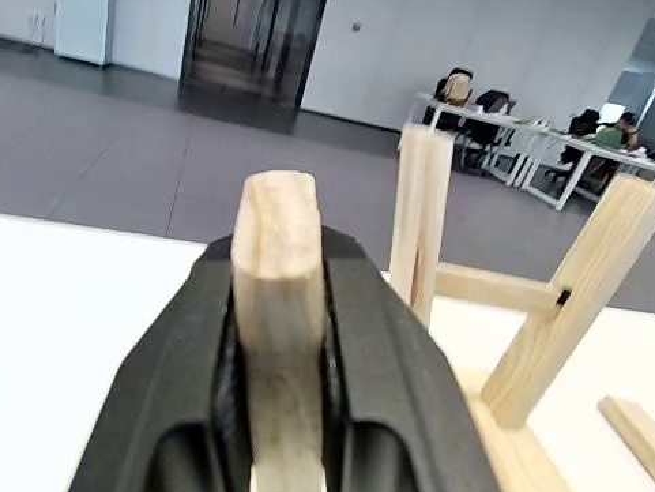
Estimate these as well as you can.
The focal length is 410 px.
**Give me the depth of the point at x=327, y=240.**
8.1 centimetres

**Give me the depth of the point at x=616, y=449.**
40.5 centimetres

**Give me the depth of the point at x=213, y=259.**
7.7 centimetres

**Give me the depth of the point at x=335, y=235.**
8.4 centimetres

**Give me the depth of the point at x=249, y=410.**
7.2 centimetres

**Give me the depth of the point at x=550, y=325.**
33.5 centimetres

